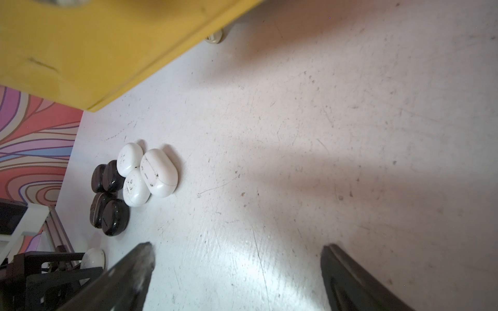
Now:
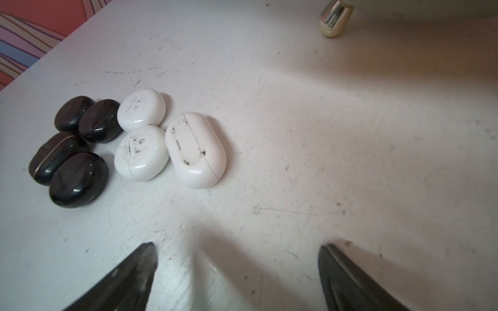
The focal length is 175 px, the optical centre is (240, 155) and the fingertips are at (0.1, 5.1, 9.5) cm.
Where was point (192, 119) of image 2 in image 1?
[149, 156]
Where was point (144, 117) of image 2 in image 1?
[130, 164]
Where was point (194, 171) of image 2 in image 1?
[157, 188]
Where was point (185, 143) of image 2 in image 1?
[148, 173]
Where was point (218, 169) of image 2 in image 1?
[169, 180]
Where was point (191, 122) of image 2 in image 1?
[148, 158]
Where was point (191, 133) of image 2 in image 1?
[150, 165]
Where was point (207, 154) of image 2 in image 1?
[159, 175]
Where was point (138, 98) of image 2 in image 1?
[123, 153]
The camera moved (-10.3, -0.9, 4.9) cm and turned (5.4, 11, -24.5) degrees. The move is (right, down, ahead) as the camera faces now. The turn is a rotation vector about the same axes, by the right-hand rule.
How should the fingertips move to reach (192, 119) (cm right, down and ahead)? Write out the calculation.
Same point in image 1: (149, 156)
Lens distortion: small
With the camera's turn undone = (149, 156) rotated by (-5.4, -11, 24.5) degrees = (108, 123)
Parallax in x = 108 - 192 = -84 px
Pixels from centre = 108 - 240 = -132 px
Depth = (focal length * move right - pixels from centre * move ahead) / parallax = (175 * (-10.3) - (-132) * 4.9) / (-84) = (-1802.5 - (-646.8)) / (-84) = -1155.7 / (-84) = 13.8 cm
Right of the camera: about -3.8 cm
Down from the camera: about -2.6 cm
From the fingertips = (right, down, depth) - fingertips = (-3.8, -2.6, 13.8) - (0.1, 5.1, 9.5) = (-3.9, -7.7, 4.3) cm
Between the fingers? no
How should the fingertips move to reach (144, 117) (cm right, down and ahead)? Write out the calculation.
Same point in image 1: (130, 164)
Lens distortion: small
With the camera's turn undone = (130, 164) rotated by (-5.4, -11, 24.5) degrees = (81, 121)
Parallax in x = 81 - 144 = -63 px
Pixels from centre = 81 - 240 = -159 px
Depth = (focal length * move right - pixels from centre * move ahead) / parallax = (175 * (-10.3) - (-159) * 4.9) / (-63) = (-1802.5 - (-779.1)) / (-63) = -1023.4 / (-63) = 16.2 cm
Right of the camera: about -8.9 cm
Down from the camera: about -3.3 cm
From the fingertips = (right, down, depth) - fingertips = (-8.9, -3.3, 16.2) - (0.1, 5.1, 9.5) = (-9.0, -8.4, 6.7) cm
Between the fingers? no
